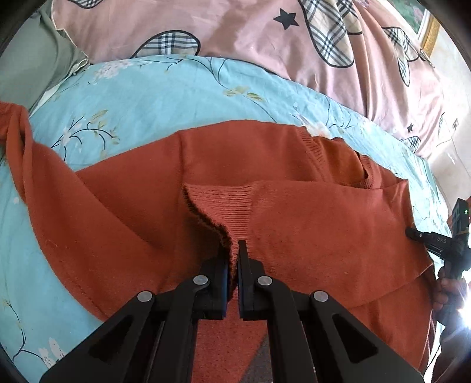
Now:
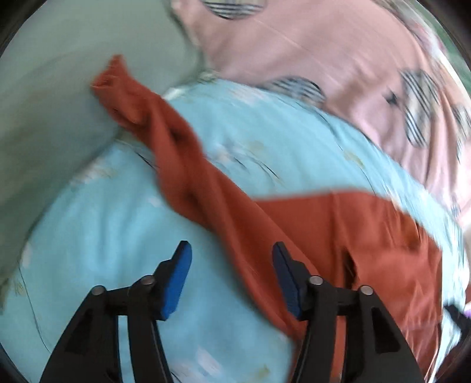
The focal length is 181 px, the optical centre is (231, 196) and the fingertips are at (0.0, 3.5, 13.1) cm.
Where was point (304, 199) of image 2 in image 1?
[135, 152]
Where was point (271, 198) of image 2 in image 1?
[98, 162]
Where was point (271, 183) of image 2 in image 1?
[103, 146]
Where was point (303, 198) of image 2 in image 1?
[136, 149]
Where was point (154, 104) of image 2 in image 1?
[14, 115]
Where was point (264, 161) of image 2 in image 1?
[103, 126]
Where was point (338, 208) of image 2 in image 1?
[188, 149]
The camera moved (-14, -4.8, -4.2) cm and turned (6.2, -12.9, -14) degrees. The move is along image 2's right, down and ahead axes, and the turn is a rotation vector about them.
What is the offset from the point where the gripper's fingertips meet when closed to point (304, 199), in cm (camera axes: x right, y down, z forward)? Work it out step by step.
Same point in image 1: (135, 152)
Lens distortion: too large to triangulate
Depth: about 22.2 cm
Right of the camera: about 9.5 cm
Down from the camera: about 0.4 cm
Offset = (right, down, depth) - fingertips = (9.5, 0.4, 22.2) - (0.0, 3.5, 13.1) = (9.5, -3.1, 9.1) cm
Would closing now pinch that exact spot? no
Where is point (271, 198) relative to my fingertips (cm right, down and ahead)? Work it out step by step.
Same point in image 1: (98, 162)
Lens distortion: too large to triangulate
Depth: about 22.0 cm
Right of the camera = (x - centre x) * depth / focal length = (271 - 231) * 22.0 / 181 = 4.9 cm
Down from the camera = (y - centre y) * depth / focal length = (198 - 196) * 22.0 / 181 = 0.2 cm
Offset = (right, down, depth) - fingertips = (4.9, 0.2, 22.0) - (0.0, 3.5, 13.1) = (4.9, -3.3, 8.9) cm
Would closing now pinch that exact spot? no
